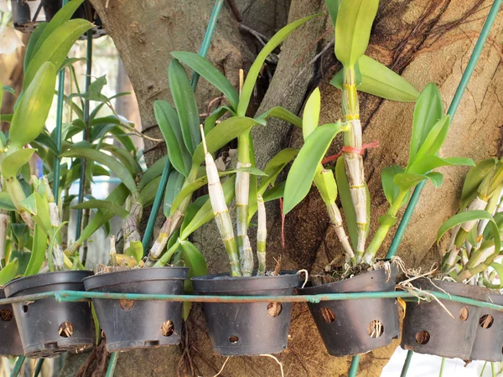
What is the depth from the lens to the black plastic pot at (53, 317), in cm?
84.4
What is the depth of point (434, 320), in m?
0.838
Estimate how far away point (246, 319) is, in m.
0.767
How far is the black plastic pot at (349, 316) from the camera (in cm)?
77.6
